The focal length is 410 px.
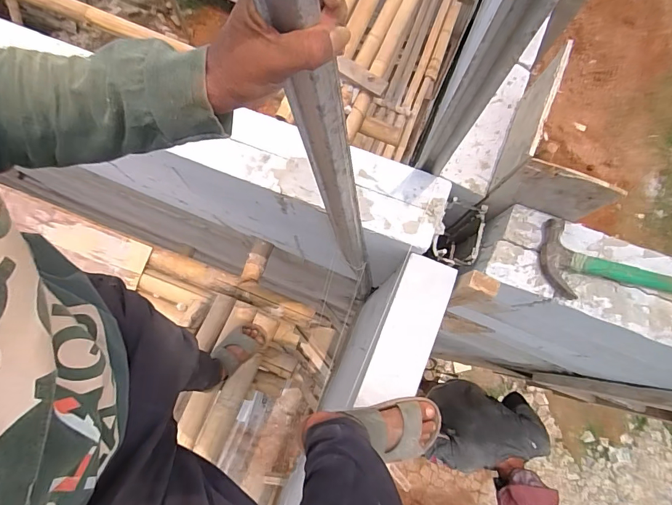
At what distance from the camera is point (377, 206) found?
800 millimetres

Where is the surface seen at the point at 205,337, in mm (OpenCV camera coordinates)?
(-409, 268, 1276)

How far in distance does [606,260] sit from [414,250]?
13.59 inches

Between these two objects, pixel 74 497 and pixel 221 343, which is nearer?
pixel 74 497

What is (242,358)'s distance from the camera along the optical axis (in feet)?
4.120

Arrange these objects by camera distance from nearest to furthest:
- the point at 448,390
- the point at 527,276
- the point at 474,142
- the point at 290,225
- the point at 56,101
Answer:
the point at 56,101, the point at 527,276, the point at 474,142, the point at 290,225, the point at 448,390

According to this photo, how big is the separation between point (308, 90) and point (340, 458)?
46.6 centimetres

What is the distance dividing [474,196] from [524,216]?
0.330ft

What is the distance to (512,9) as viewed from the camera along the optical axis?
438 millimetres

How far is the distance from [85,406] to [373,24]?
61.12 inches

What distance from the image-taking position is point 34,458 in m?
0.207

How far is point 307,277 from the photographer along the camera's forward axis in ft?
7.871

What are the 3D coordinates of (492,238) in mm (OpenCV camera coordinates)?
(321, -29, 836)

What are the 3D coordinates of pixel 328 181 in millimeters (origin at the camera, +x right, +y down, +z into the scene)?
(-10, -89, 511)

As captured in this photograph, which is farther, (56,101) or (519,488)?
(519,488)

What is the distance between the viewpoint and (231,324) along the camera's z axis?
4.259ft

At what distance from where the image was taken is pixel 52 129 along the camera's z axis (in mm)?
309

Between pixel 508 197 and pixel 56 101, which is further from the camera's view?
pixel 508 197

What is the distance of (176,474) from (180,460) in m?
0.022

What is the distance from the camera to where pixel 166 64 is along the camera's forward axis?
0.297m

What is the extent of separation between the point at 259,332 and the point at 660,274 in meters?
1.016

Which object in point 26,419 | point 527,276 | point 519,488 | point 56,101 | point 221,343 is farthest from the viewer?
point 519,488

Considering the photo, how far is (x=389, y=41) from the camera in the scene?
1.500m
